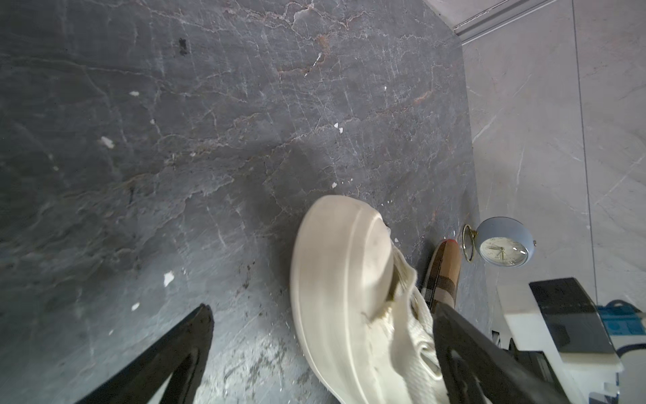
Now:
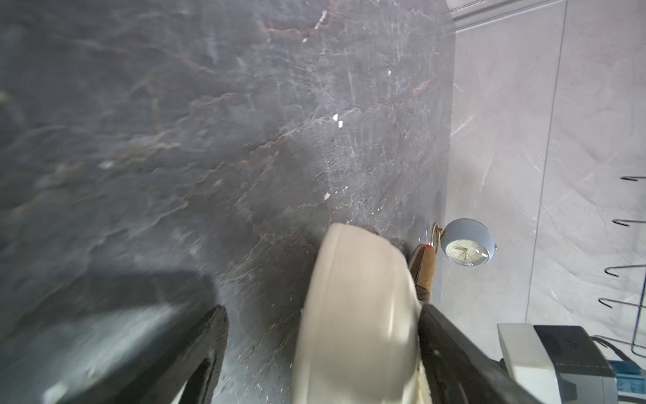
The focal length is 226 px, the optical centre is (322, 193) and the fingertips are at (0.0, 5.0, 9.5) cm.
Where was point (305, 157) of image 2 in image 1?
[312, 154]
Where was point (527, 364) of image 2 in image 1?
[517, 311]
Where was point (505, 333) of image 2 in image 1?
[501, 290]
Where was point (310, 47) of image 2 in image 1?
[311, 78]
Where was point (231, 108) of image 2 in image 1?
[258, 122]
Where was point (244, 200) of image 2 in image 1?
[269, 181]
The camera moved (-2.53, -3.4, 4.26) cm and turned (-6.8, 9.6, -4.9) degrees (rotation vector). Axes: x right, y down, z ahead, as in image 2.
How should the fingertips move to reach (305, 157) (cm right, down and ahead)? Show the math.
Same point in image 1: (312, 154)
Lens distortion: small
Without the rotation = (312, 154) rotated by (6.8, -9.6, 4.9) degrees = (277, 122)
Parallax in y = 122 - 157 = -35 px
Pixels from centre = 122 - 193 = -71 px
Depth = (focal length * move down - pixels from centre * move ahead) / parallax = (226 * (-3.4) - (-71) * 4.26) / (-35) = (-768.4 - (-302.46)) / (-35) = -465.94 / (-35) = 13.3 cm
Right of the camera = (x - centre x) * depth / focal length = (305 - 322) * 13.3 / 226 = -1.0 cm
Down from the camera = (y - centre y) * depth / focal length = (157 - 193) * 13.3 / 226 = -2.1 cm
From the fingertips = (right, down, depth) - fingertips = (-1.0, -2.1, 13.3) - (0.0, 5.0, 9.5) = (-1.0, -7.1, 3.8) cm
Would closing now pinch that exact spot? no
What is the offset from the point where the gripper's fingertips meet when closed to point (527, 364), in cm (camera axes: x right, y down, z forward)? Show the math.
Same point in image 1: (517, 311)
Lens distortion: small
Without the rotation = (517, 311) rotated by (6.8, -9.6, 4.9) degrees = (444, 280)
Parallax in y = 280 - 364 = -84 px
Pixels from centre = 280 - 193 = 87 px
Depth = (focal length * move down - pixels from centre * move ahead) / parallax = (226 * (-3.4) - 87 * 4.26) / (-84) = (-768.4 - 370.62) / (-84) = -1139.02 / (-84) = 13.6 cm
Right of the camera ~ 12.3 cm
Down from the camera ~ 9.7 cm
From the fingertips = (right, down, depth) - fingertips = (12.3, 9.7, 13.6) - (0.0, 5.0, 9.5) = (12.3, 4.7, 4.1) cm
Would closing now pinch that exact spot? no
